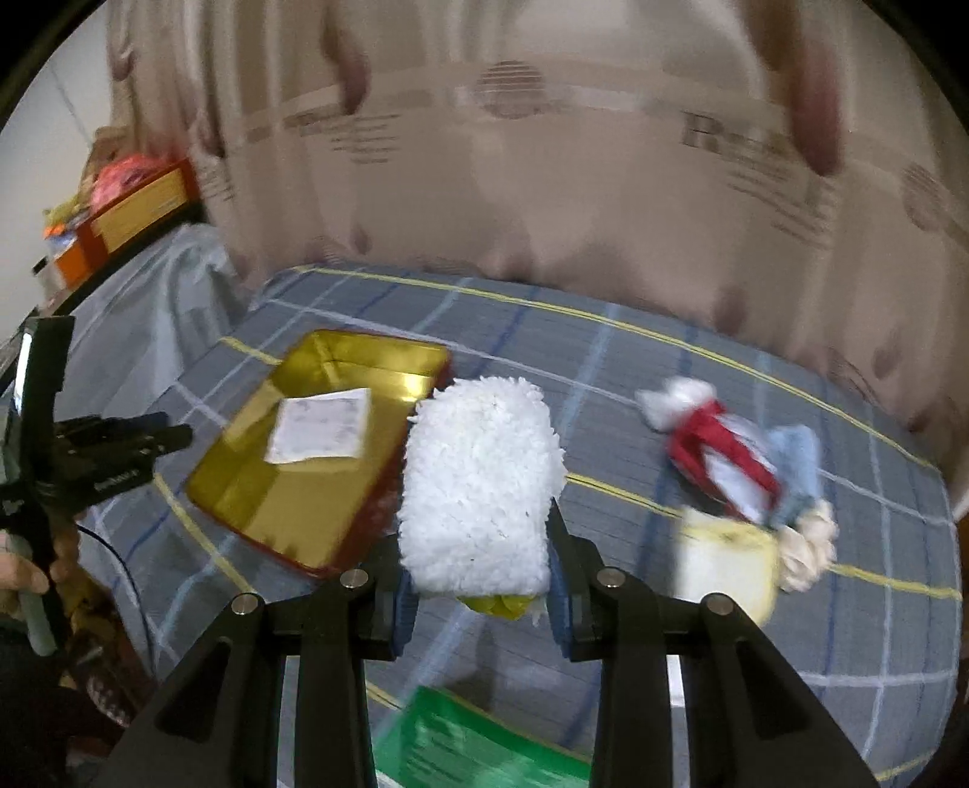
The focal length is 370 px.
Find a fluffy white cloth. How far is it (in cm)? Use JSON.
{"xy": [486, 469], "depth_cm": 10.0}
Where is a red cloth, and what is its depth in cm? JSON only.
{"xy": [701, 428], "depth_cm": 25.4}
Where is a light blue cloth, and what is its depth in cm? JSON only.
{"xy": [795, 450], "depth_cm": 25.3}
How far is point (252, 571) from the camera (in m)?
0.247
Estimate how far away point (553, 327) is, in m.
0.434
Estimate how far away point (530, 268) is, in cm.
46.8
